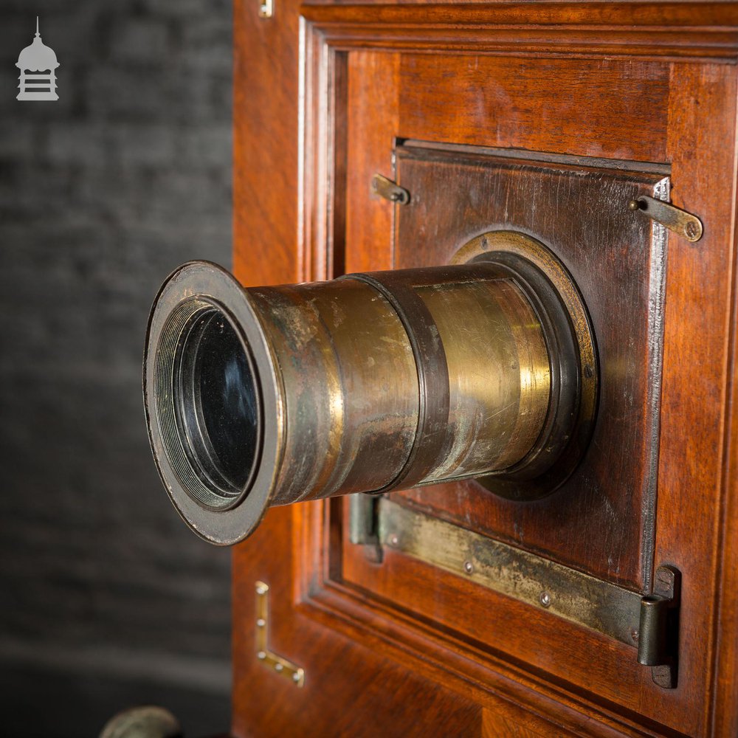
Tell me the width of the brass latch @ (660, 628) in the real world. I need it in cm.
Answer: 1.6 cm.
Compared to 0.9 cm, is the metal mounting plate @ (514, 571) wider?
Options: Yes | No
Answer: Yes
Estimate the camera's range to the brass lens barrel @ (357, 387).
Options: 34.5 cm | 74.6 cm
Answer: 74.6 cm
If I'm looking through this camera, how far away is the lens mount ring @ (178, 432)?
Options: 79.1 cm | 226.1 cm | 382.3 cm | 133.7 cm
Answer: 79.1 cm
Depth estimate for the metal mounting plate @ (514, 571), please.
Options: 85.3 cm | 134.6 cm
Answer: 85.3 cm
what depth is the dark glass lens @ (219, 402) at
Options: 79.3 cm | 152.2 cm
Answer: 79.3 cm
